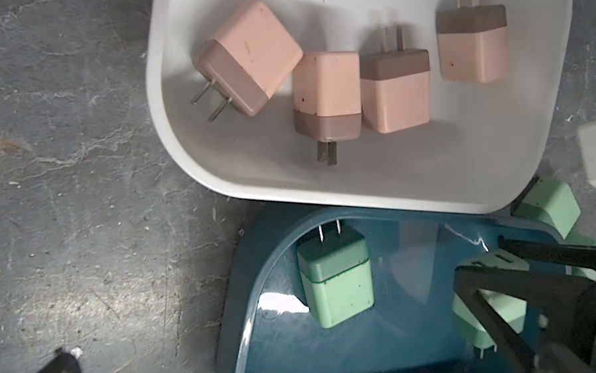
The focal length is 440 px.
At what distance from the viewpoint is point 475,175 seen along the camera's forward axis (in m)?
0.300

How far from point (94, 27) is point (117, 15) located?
0.042 feet

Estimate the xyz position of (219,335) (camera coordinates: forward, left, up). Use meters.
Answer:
(0.284, 0.048, -0.085)

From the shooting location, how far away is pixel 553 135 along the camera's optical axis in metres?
0.376

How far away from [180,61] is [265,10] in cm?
5.3

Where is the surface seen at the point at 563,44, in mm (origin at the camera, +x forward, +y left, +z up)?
(270, -167, 84)

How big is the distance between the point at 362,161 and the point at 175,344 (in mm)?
155

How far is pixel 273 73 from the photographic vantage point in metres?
0.233

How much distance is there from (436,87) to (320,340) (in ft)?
0.604

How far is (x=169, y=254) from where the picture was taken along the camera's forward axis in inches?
10.25

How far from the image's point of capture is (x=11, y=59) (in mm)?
207

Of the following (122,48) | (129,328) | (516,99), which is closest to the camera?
(122,48)

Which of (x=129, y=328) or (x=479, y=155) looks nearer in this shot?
(x=129, y=328)

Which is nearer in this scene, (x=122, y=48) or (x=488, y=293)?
(x=122, y=48)

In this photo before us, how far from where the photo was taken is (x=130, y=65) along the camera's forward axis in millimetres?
229

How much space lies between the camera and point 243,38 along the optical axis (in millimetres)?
224

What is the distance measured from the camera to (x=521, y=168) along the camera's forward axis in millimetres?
285
